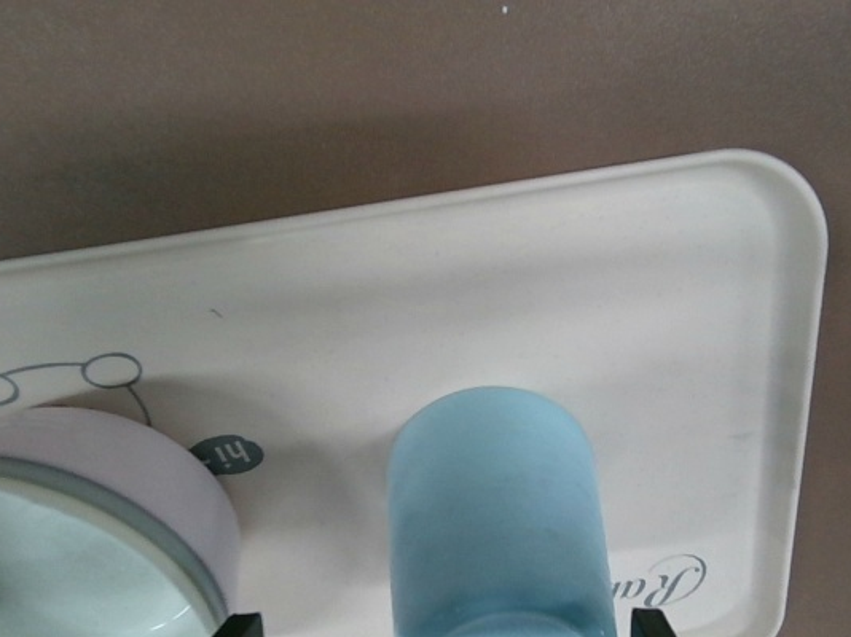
Prompt: whats the distance gripper tips -> the pale bowl at (86,558)
In inches, please. No need to be exact. Say it as you would aloud.
Response: Five inches.

Prompt: the 3d offset from hand to the cup at (501,558) in hand frame
In inches, please. No need to be exact. Say it as you would aloud.
Response: Right by one inch, then up by one inch, then back by one inch.

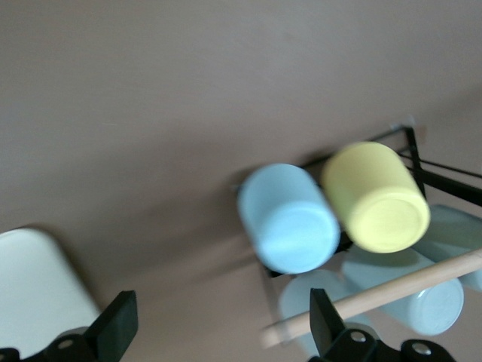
Prompt: whats the distance gripper tips -> the rack at (410,147)
In inches, please. No need to be exact. Say it as you would aloud.
Response: Thirteen inches.

Prompt: the 3d offset from hand to the yellow cup at (376,196) in hand frame
In inches, please. No need to be exact. Say it as you would aloud.
Response: Right by four inches, then up by two inches, then forward by two inches.

